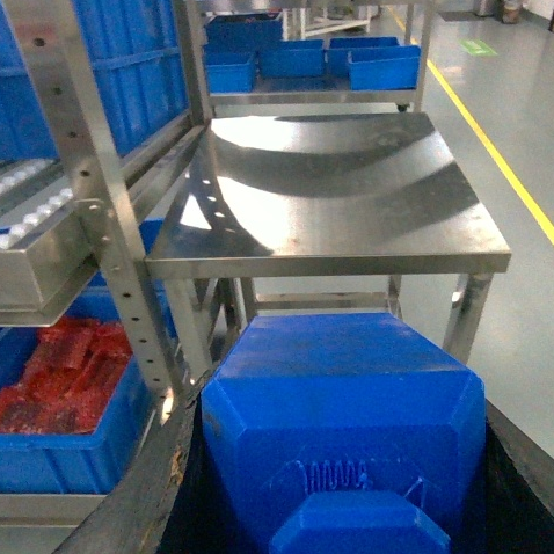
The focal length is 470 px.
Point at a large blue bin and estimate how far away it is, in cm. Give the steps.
Location: (329, 402)
Edges: (205, 439), (484, 418)
Apparent size = √((484 − 205)² + (439 − 418)²) = 280 px
Physical size ≈ 4.6 cm
Depth = focal length × physical size / apparent size = 470 × 4.6 / 280 = 7.7 cm
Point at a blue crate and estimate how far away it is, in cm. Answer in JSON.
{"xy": [9, 464], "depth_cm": 83.9}
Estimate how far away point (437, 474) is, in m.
0.07
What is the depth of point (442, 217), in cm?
77.6
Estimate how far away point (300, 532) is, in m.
0.06
